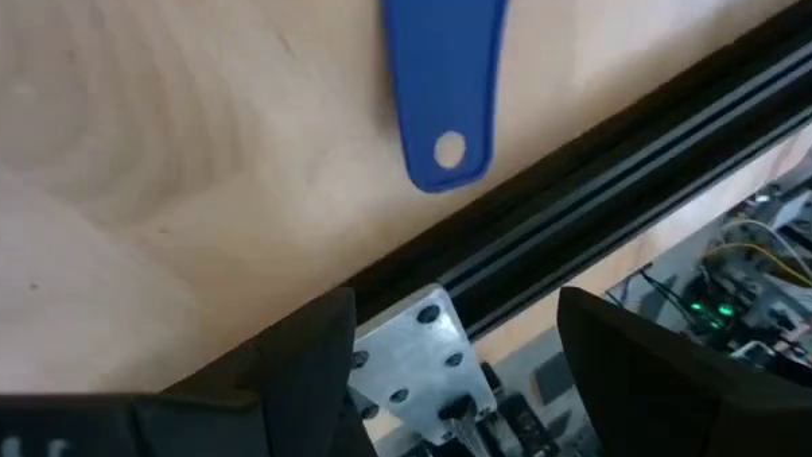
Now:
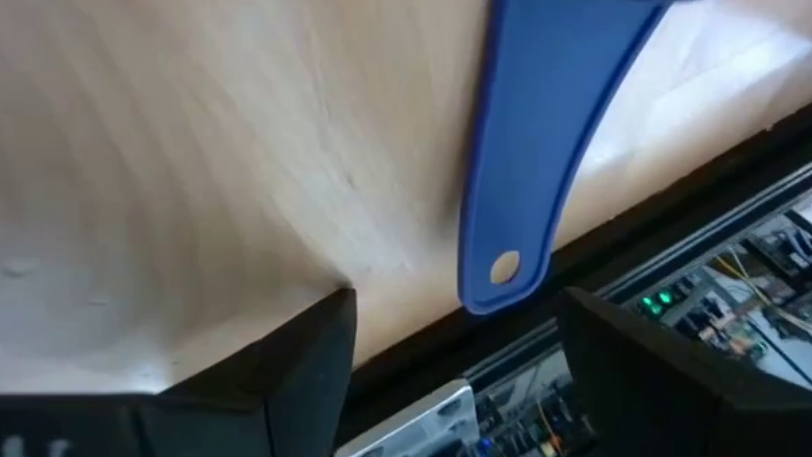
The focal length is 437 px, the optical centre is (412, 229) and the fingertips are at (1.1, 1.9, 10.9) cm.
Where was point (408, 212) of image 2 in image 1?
[348, 88]
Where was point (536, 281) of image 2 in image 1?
[487, 165]
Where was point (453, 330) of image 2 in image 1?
[429, 239]
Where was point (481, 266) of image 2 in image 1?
[422, 144]
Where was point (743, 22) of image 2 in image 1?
out of view
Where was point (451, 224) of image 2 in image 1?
[390, 110]
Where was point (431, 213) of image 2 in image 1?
[370, 96]
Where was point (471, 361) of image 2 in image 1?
[447, 266]
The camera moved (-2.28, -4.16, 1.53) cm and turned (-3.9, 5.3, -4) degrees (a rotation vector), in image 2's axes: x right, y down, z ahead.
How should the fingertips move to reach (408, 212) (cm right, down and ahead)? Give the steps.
Match in image 1: (348, 88)
Lens distortion: small
With the camera's turn undone = (348, 88) rotated by (3.9, -5.3, 4) degrees = (315, 46)
Disparity in y = 46 - 212 = -166 px
Pixels from centre = 46 - 229 = -183 px
Depth = (focal length * move down - pixels from centre * move ahead) / disparity = (437 * (-4.16) - (-183) * 1.53) / (-166) = (-1817.92 - (-279.99)) / (-166) = -1537.93 / (-166) = 9.3 cm
Right of the camera = (x - centre x) * depth / focal length = (408 - 412) * 9.3 / 437 = -0.1 cm
Down from the camera = (y - centre y) * depth / focal length = (212 - 229) * 9.3 / 437 = -0.4 cm
From the fingertips = (right, down, depth) - fingertips = (-0.1, -0.4, 9.3) - (1.1, 1.9, 10.9) = (-1.2, -2.3, -1.6) cm
Between the fingers? no
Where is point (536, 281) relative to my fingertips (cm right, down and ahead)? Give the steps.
Match in image 1: (487, 165)
Lens distortion: small
With the camera's turn undone = (487, 165) rotated by (3.9, -5.3, 4) degrees = (452, 139)
Disparity in y = 139 - 281 = -142 px
Pixels from centre = 139 - 229 = -90 px
Depth = (focal length * move down - pixels from centre * move ahead) / disparity = (437 * (-4.16) - (-90) * 1.53) / (-142) = (-1817.92 - (-137.7)) / (-142) = -1680.22 / (-142) = 11.8 cm
Right of the camera = (x - centre x) * depth / focal length = (536 - 412) * 11.8 / 437 = 3.3 cm
Down from the camera = (y - centre y) * depth / focal length = (281 - 229) * 11.8 / 437 = 1.4 cm
From the fingertips = (right, down, depth) - fingertips = (3.3, 1.4, 11.8) - (1.1, 1.9, 10.9) = (2.2, -0.5, 0.9) cm
Between the fingers? maybe
